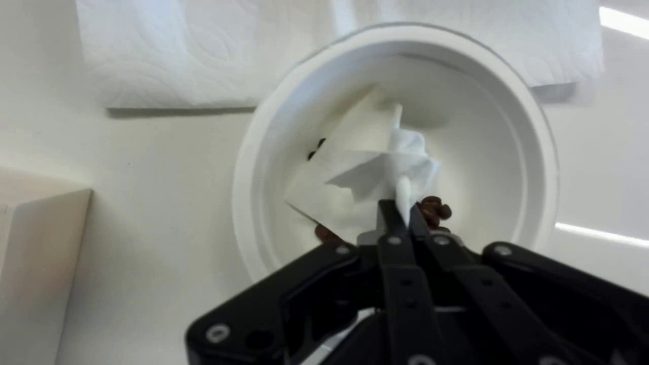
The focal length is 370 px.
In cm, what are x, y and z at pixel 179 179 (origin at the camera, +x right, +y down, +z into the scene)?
(-8.2, -0.3, 20.7)

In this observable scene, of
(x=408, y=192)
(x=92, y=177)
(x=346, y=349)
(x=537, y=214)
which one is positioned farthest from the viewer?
(x=92, y=177)

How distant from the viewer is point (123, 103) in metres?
0.196

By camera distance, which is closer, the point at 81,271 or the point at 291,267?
the point at 291,267

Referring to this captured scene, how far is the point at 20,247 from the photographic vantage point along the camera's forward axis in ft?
0.523

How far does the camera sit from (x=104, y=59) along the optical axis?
19.1cm

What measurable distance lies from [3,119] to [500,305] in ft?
0.786

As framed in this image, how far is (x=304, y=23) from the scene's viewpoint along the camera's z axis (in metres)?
0.204

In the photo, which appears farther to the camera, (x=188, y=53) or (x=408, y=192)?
(x=188, y=53)

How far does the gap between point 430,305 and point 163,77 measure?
0.176m

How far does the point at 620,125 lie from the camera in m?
0.243

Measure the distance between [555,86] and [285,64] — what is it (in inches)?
6.66

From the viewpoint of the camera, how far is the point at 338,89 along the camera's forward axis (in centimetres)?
18.4

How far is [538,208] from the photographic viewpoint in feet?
0.594

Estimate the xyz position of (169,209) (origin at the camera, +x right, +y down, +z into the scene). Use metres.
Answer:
(-0.088, 0.014, 0.209)

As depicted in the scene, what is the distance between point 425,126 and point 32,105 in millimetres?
206

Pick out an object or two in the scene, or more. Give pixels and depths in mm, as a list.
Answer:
- crumpled white paper towel [364,173]: 172 mm

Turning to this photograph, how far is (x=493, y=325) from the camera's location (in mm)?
81
